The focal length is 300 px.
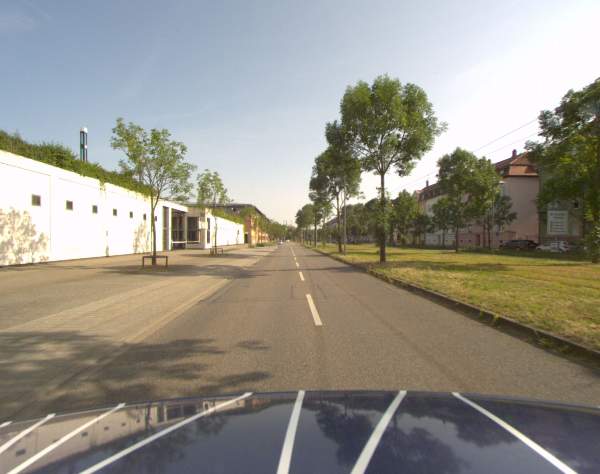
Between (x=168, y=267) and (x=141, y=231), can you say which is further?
(x=141, y=231)

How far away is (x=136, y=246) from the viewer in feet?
86.3

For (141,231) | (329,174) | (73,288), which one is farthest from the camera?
(141,231)

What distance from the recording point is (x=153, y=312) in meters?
7.01

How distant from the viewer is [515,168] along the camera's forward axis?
50.0 meters

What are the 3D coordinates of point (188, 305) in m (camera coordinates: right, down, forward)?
(-2.91, 1.79, 7.84)

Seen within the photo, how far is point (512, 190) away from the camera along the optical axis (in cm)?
4964

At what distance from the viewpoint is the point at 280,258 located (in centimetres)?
2555

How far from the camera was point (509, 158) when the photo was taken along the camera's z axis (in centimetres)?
5858

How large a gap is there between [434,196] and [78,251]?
7474 cm

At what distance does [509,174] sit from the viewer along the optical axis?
49.2 metres

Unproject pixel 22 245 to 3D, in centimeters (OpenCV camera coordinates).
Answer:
(-1394, 41, 1516)

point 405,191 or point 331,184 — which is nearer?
point 331,184

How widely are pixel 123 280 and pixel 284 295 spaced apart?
722 centimetres

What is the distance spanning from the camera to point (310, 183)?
28845 millimetres

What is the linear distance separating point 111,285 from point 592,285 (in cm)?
1597

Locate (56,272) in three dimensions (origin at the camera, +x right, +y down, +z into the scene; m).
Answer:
(-11.29, 1.63, 13.95)

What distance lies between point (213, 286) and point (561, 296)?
1019 centimetres

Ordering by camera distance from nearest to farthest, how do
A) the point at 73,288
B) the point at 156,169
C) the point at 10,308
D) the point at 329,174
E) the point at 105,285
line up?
the point at 10,308 < the point at 73,288 < the point at 105,285 < the point at 156,169 < the point at 329,174

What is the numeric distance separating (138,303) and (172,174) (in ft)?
27.0

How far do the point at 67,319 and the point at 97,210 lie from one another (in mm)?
17762

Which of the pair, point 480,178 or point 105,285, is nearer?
point 105,285

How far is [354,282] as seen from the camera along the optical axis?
11383 millimetres
